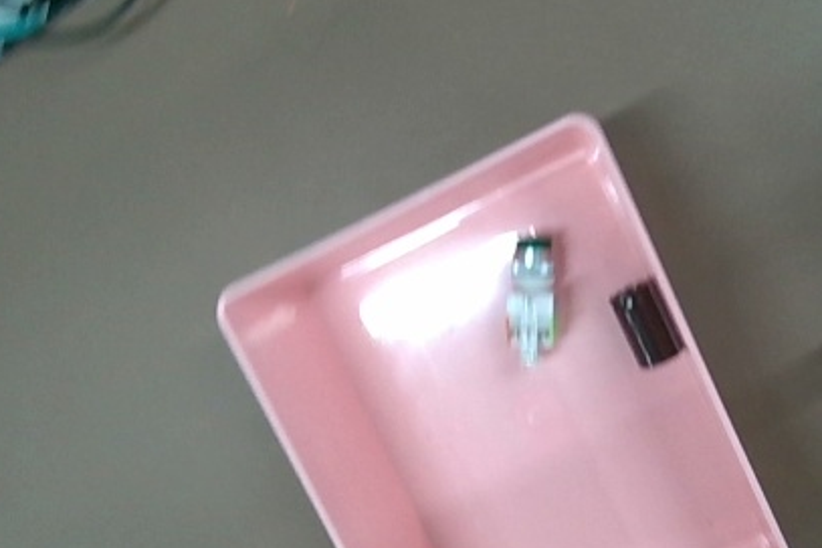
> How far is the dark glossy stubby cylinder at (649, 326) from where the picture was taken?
Along the camera's viewing axis, the dark glossy stubby cylinder at (649, 326) is 49.9 centimetres out.
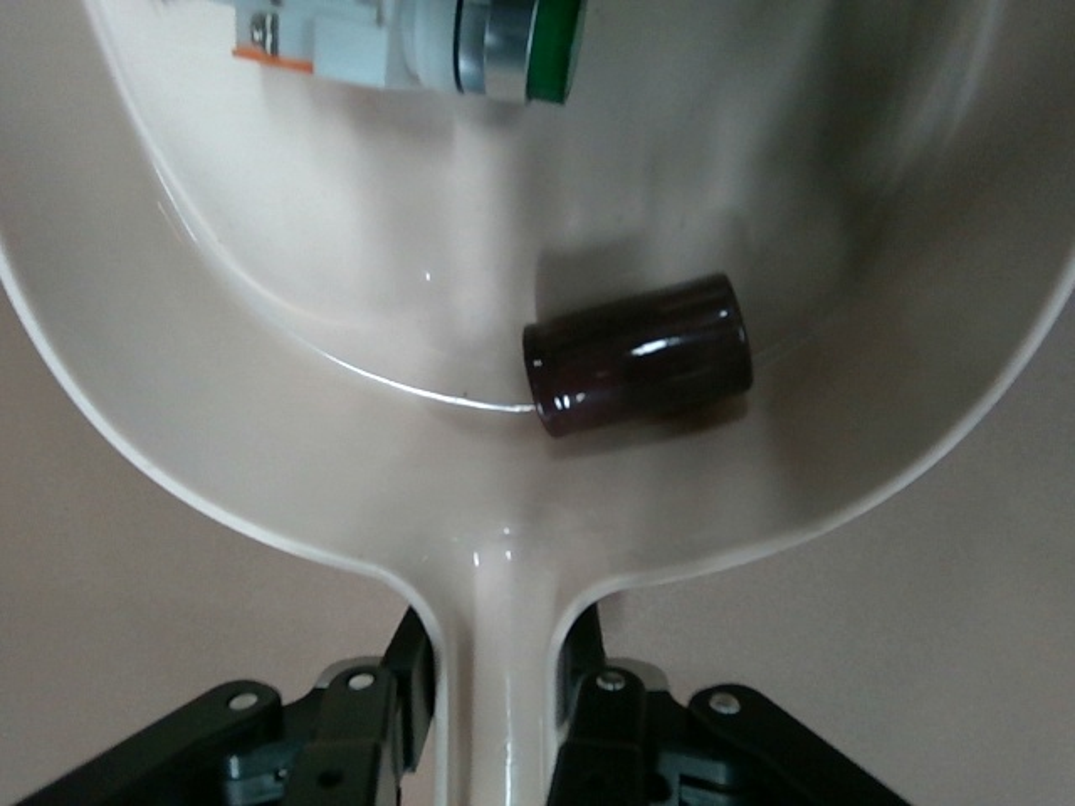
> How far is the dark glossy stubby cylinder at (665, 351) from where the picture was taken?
Along the camera's viewing axis, the dark glossy stubby cylinder at (665, 351) is 16.4 centimetres out.
